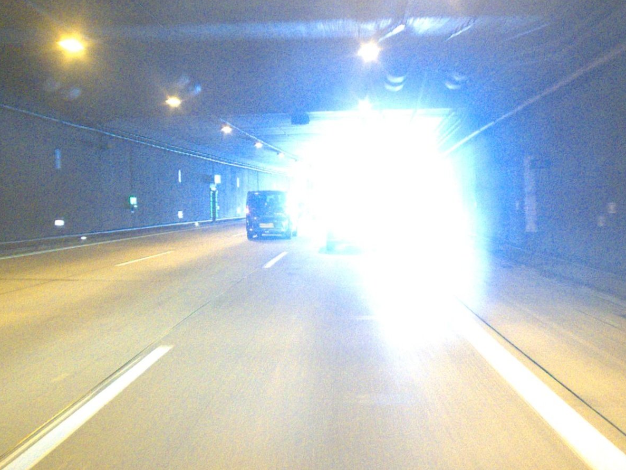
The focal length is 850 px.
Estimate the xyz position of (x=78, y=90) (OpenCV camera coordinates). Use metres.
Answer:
(-7.64, -4.50, 27.98)

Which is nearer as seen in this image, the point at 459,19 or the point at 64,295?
the point at 64,295

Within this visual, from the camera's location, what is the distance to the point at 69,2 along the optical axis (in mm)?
15455

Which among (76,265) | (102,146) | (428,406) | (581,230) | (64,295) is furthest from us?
(102,146)

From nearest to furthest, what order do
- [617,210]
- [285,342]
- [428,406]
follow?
[428,406], [285,342], [617,210]

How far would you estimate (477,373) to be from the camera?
25.3 ft

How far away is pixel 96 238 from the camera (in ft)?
107

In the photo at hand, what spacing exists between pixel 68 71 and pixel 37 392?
22.0 metres

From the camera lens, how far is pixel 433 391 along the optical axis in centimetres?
700

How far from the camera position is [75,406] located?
650 cm

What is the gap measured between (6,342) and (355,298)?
239 inches

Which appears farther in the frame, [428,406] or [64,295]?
[64,295]

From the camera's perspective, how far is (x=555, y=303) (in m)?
13.4

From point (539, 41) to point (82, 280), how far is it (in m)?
13.5

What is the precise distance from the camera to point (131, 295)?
47.0 ft

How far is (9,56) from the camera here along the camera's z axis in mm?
24863

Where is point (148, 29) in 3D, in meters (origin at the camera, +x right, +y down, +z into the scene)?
(-3.53, -4.20, 18.29)

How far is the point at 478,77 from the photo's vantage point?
99.5 ft

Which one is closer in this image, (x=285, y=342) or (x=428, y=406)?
(x=428, y=406)

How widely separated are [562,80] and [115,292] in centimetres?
1085

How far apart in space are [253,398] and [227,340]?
2.80m

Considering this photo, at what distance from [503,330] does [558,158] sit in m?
11.7

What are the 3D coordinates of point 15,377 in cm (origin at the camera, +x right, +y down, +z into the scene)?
(-257, 117, 753)
